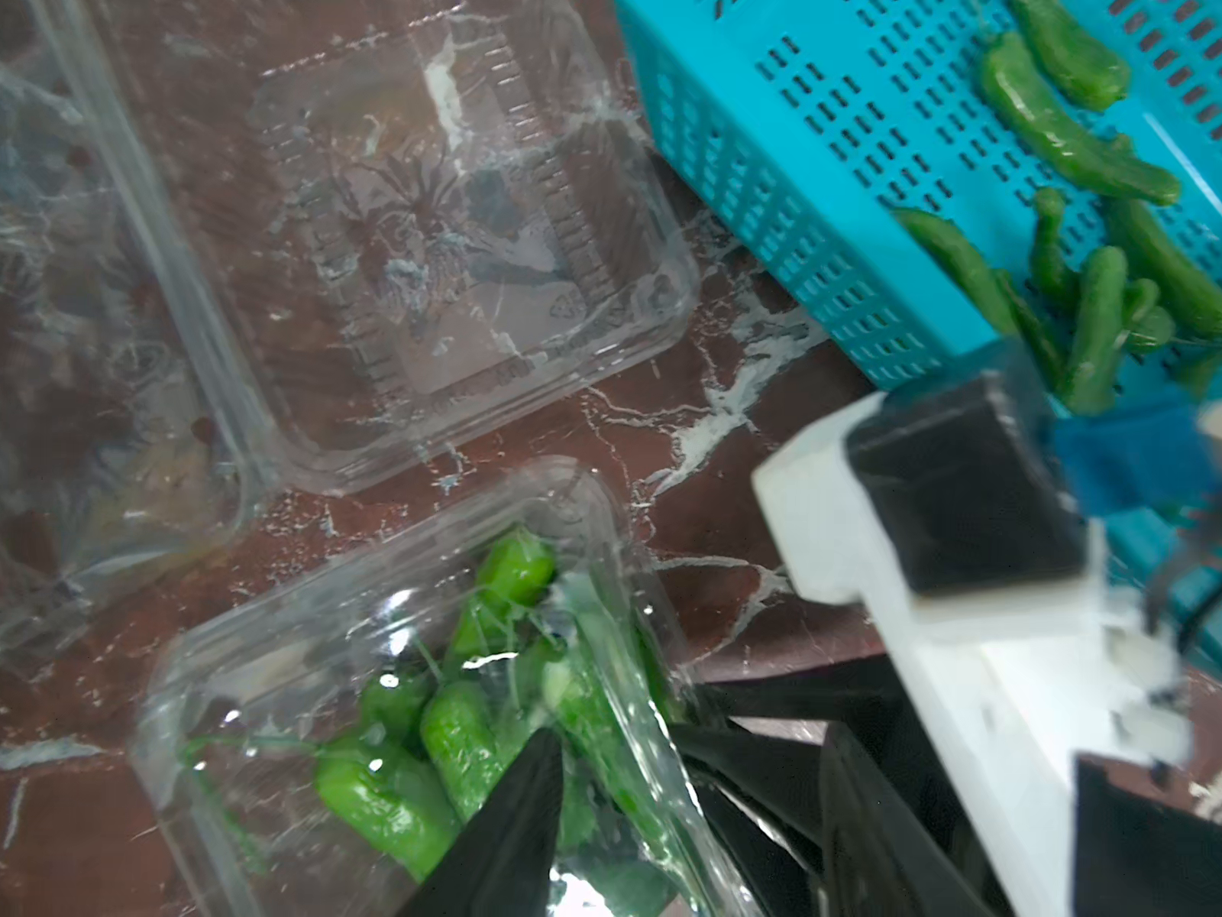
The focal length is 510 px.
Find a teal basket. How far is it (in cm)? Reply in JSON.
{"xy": [858, 68], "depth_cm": 23.3}
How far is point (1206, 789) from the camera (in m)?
0.249
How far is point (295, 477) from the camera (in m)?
0.193
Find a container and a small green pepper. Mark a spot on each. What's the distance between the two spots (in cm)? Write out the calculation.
Container: at (394, 192), depth ~ 20.3 cm
Small green pepper: at (1081, 157), depth ~ 23.4 cm
Offset in the image plane ~ 29.8 cm
Depth offset = 23.4 - 20.3 = 3.1 cm
Distance = sqrt(offset in the image plane**2 + depth offset**2) = sqrt(29.8**2 + 3.1**2) = 30.0 cm
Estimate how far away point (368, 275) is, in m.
0.200
